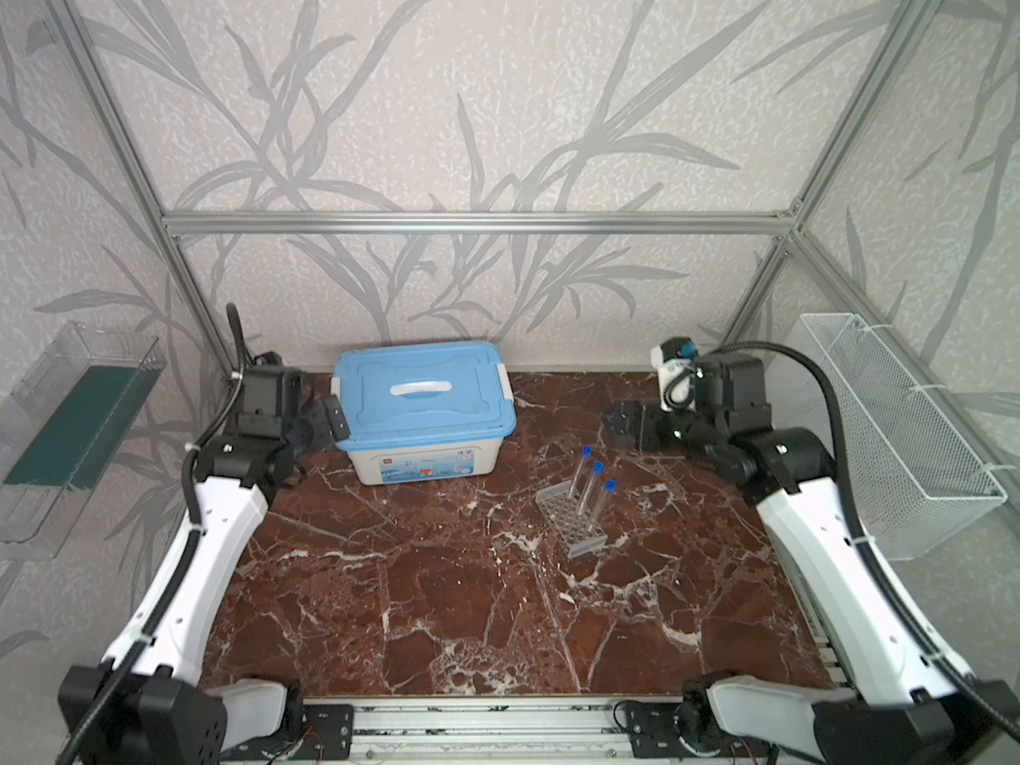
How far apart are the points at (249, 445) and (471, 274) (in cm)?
69.1
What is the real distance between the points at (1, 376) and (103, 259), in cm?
28.2
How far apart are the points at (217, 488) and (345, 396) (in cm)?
46.6
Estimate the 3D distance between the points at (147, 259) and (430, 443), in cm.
64.2
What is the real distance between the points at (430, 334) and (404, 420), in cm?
34.2
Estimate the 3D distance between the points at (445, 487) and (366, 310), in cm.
43.9
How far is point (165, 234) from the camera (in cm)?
95.7
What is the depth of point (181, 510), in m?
1.05
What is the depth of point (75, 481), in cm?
60.0
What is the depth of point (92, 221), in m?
0.81
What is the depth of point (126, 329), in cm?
90.0
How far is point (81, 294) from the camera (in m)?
0.79
